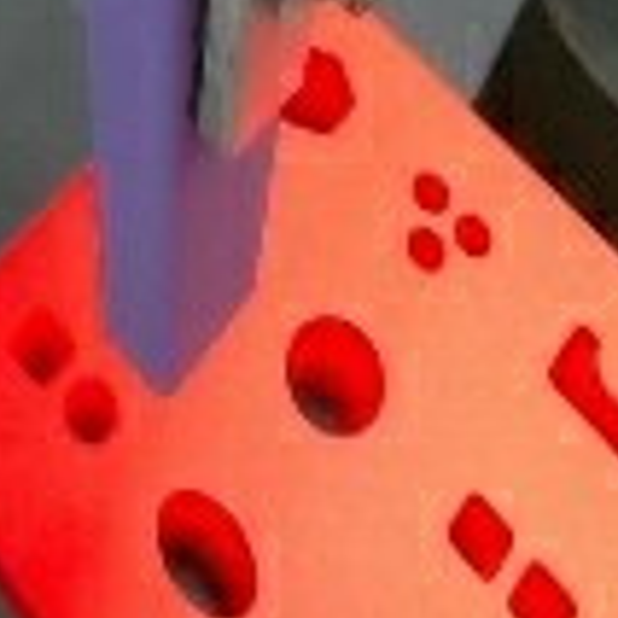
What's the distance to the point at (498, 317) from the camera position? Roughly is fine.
14 inches

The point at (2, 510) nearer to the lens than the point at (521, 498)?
yes

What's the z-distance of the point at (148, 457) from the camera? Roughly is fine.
12 inches

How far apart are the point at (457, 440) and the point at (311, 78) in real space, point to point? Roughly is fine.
5 inches

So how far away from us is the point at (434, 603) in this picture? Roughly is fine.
12 inches

